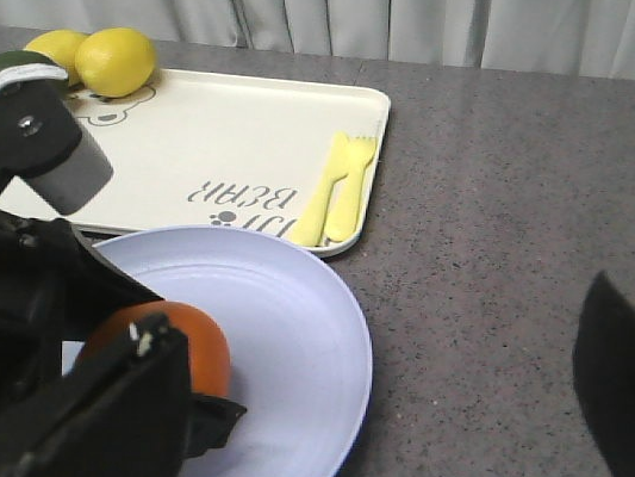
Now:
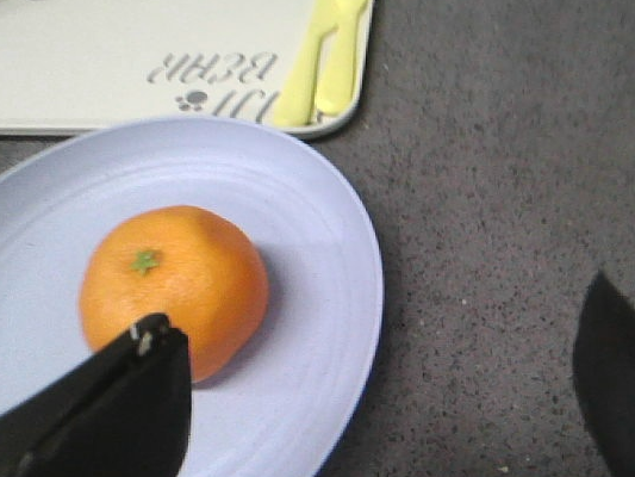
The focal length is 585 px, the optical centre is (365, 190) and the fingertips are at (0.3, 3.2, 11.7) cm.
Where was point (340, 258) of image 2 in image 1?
[337, 353]
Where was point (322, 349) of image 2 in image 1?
[315, 425]
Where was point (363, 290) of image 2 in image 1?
[354, 380]
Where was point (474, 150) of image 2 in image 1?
[452, 283]
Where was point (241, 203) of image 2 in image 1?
[257, 303]
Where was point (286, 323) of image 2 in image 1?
[286, 402]
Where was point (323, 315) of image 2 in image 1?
[318, 399]
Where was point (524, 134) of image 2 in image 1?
[493, 274]
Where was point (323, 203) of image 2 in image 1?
[327, 307]
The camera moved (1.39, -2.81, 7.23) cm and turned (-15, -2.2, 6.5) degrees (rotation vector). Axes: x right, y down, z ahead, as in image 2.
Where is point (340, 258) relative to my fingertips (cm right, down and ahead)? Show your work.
In image 1: (337, 353)
Lens distortion: small
Corrected for the turn = (337, 353) rotated by (15, 2.2, -6.5) degrees = (370, 197)
Shift in y = 197 - 258 = -61 px
Pixels from centre = 197 - 190 = 7 px
Depth = (focal length × move down - pixels from centre × move ahead) / shift = (585 × (-2.81) - 7 × 7.23) / (-61) = (-1643.85 - 50.61) / (-61) = -1694.46 / (-61) = 27.8 cm
Right of the camera = (x - centre x) × depth / focal length = (340 - 365) × 27.8 / 585 = -1.2 cm
Down from the camera = (y - centre y) × depth / focal length = (258 - 190) × 27.8 / 585 = 3.2 cm
Offset = (right, down, depth) - fingertips = (-1.2, 3.2, 27.8) - (0.3, 3.2, 11.7) = (-1.5, 0.0, 16.1) cm
Between the fingers? no
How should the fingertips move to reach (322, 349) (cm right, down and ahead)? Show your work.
In image 1: (315, 425)
Lens distortion: small
Corrected for the turn = (315, 425) rotated by (15, 2.2, -6.5) degrees = (357, 263)
Shift in y = 263 - 349 = -86 px
Pixels from centre = 263 - 190 = 73 px
Depth = (focal length × move down - pixels from centre × move ahead) / shift = (585 × (-2.81) - 73 × 7.23) / (-86) = (-1643.85 - 527.79) / (-86) = -2171.64 / (-86) = 25.3 cm
Right of the camera = (x - centre x) × depth / focal length = (322 - 365) × 25.3 / 585 = -1.9 cm
Down from the camera = (y - centre y) × depth / focal length = (349 - 190) × 25.3 / 585 = 6.9 cm
Offset = (right, down, depth) - fingertips = (-1.9, 6.9, 25.3) - (0.3, 3.2, 11.7) = (-2.2, 3.7, 13.6) cm
Between the fingers? no
